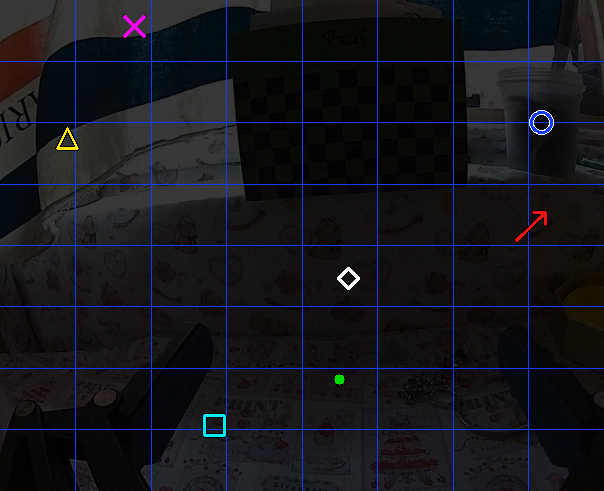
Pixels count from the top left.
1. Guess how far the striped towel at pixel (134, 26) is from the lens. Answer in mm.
223 millimeters
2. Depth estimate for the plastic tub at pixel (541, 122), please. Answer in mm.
240 millimeters
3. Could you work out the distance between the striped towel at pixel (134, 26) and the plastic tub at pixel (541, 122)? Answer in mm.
378 millimeters
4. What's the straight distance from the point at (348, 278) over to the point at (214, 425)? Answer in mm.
167 millimeters
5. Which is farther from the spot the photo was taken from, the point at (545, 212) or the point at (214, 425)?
the point at (545, 212)
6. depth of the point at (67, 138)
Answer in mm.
187 millimeters
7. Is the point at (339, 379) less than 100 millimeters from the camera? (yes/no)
no
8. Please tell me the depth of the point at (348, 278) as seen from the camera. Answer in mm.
297 millimeters
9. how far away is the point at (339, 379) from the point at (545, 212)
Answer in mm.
235 millimeters
